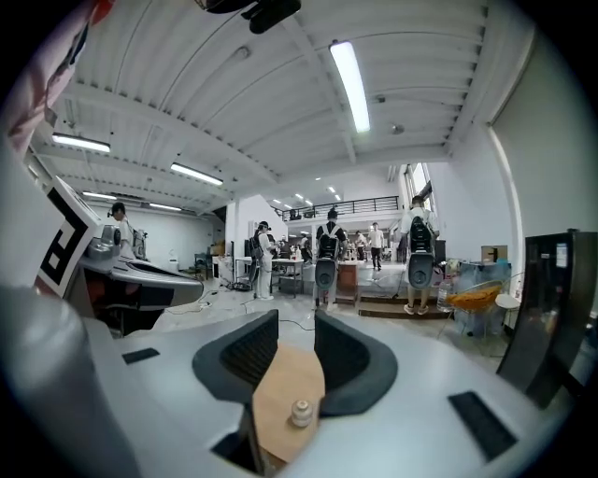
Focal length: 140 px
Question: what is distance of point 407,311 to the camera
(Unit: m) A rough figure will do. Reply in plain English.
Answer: In camera coordinates, point 407,311 has a depth of 1.5 meters.

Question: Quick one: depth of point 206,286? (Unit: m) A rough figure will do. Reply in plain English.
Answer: The camera is separated from point 206,286 by 3.1 meters.

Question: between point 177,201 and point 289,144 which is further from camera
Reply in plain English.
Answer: Comparing point 289,144 and point 177,201, the more distant object is point 177,201.

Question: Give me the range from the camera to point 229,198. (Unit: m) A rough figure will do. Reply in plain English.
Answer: Along the camera's viewing axis, point 229,198 is 3.9 meters out.

